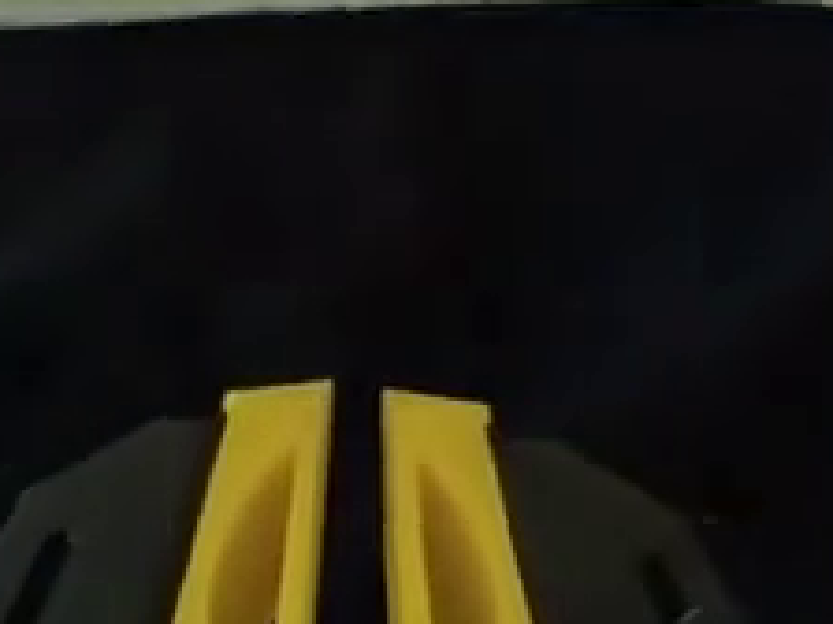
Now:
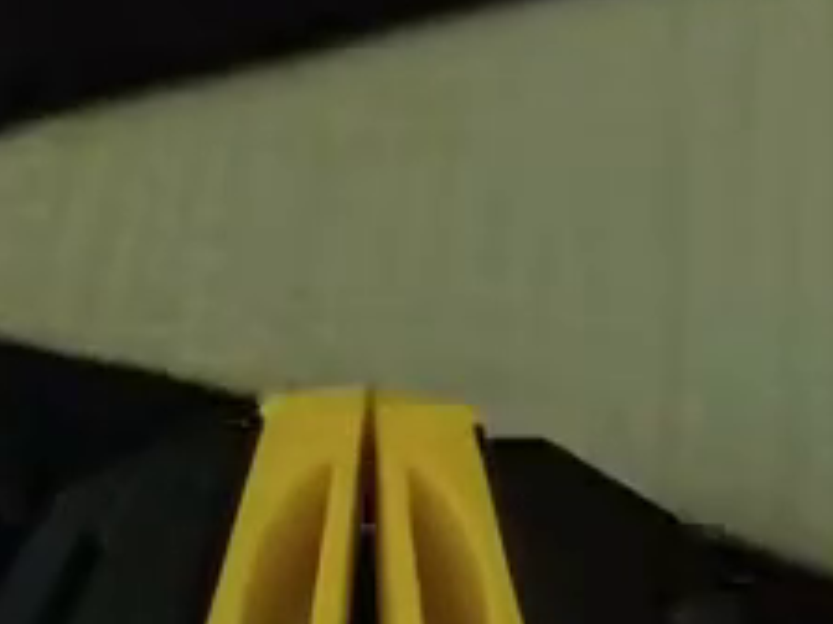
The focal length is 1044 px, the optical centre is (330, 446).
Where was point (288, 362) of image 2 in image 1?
out of view
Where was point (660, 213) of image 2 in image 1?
out of view
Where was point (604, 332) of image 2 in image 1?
out of view
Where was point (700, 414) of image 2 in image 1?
out of view
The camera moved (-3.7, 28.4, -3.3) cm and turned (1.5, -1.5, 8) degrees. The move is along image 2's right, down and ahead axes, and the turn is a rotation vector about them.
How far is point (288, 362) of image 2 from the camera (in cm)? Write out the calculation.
Match in image 1: out of view, so can't triangulate
Depth by eye ~ 30.7 cm
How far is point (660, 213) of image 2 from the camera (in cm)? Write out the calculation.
Match in image 1: out of view, so can't triangulate
Depth by eye ~ 28.9 cm
